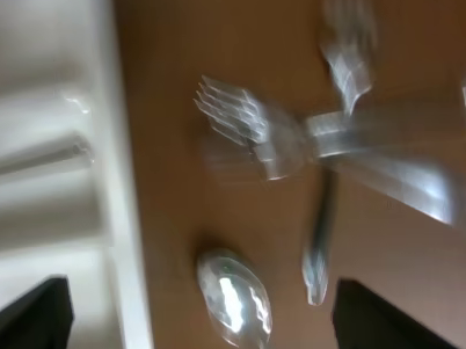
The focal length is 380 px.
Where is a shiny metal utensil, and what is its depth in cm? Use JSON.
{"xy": [233, 291], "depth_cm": 27.1}
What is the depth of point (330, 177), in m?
0.262
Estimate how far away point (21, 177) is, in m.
0.295
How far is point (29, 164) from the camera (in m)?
0.295
